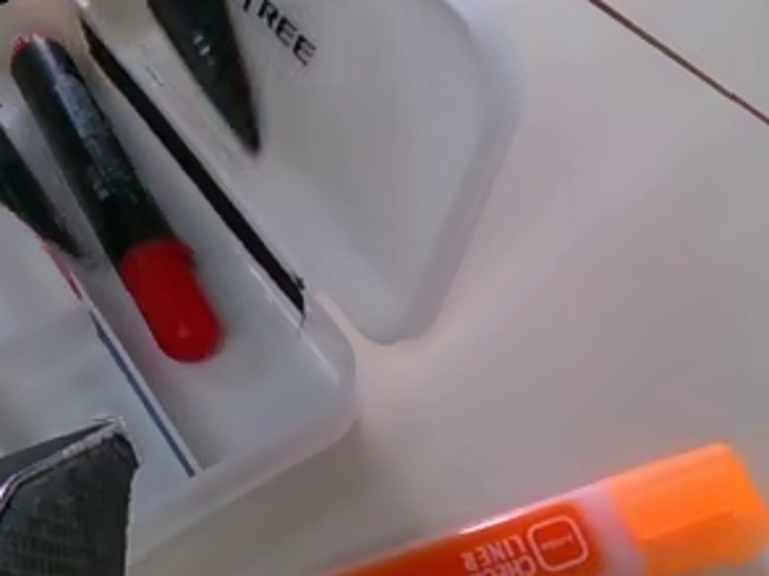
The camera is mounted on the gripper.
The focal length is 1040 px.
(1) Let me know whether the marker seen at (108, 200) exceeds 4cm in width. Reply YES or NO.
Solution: NO.
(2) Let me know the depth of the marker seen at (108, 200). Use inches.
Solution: Estimated at 10.7in.
